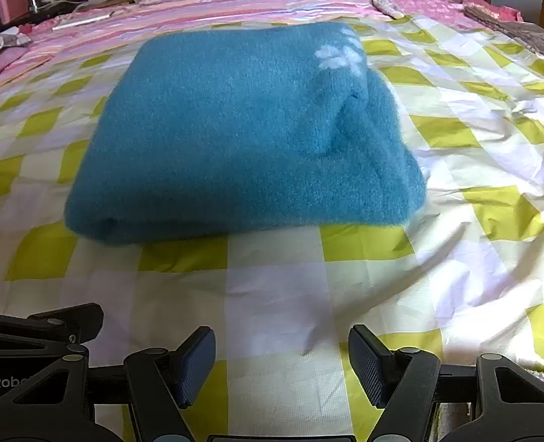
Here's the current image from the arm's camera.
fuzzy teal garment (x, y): (242, 131)
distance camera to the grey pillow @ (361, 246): not in frame
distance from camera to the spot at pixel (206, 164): 20.5 cm
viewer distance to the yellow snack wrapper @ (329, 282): not in this picture
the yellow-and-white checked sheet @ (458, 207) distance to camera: 23.4 cm
